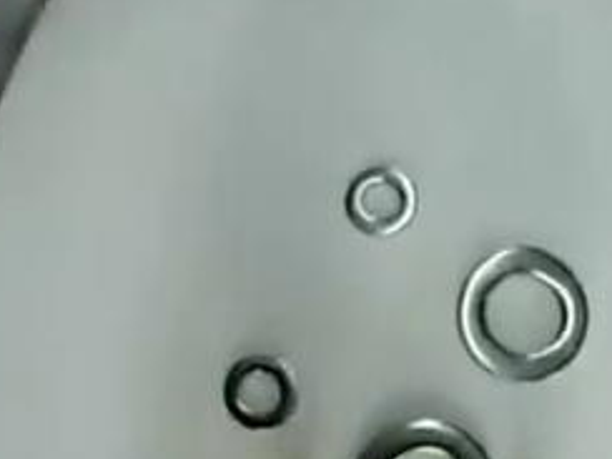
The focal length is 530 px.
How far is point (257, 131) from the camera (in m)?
0.145
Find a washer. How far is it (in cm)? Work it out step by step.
Pixel: (520, 262)
Opposite edges: (476, 268), (568, 360)
Span in the image = √((568 - 476)² + (360 - 268)²) = 130 px
True span ≈ 3.5 cm
Distance = focal length × true span / span in the image = 530 × 3.5 / 130 = 14.3 cm
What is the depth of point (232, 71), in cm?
15.0
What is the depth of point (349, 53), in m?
0.153
